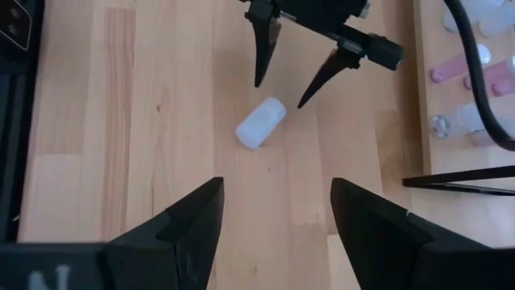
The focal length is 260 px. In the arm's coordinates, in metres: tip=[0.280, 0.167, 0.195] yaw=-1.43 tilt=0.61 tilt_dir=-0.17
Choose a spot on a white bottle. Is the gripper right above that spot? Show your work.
White bottle: pixel (476, 12)
Where the gripper would land: (230, 197)
Gap right in the picture ≈ 0.331 m
Gap up in the picture ≈ 0.252 m
Picture right, in the arm's axes = (cos(yaw), sin(yaw)) = (cos(-1.43), sin(-1.43)) = (0.140, -0.990)
Picture up, in the arm's axes = (-sin(yaw), cos(yaw)) = (0.990, 0.140)
Move = gap right × picture right + gap up × picture up = 0.331 × (0.140, -0.990) + 0.252 × (0.990, 0.140) = (0.296, -0.292) m
Target = tip + move = (0.280, 0.167) + (0.296, -0.292) = (0.576, -0.125) m
Length of the move = √(0.296² + (-0.292)²) = 0.416 m
Lined up (within 0.02 m)? 0.416 ≥ 0.02, so no
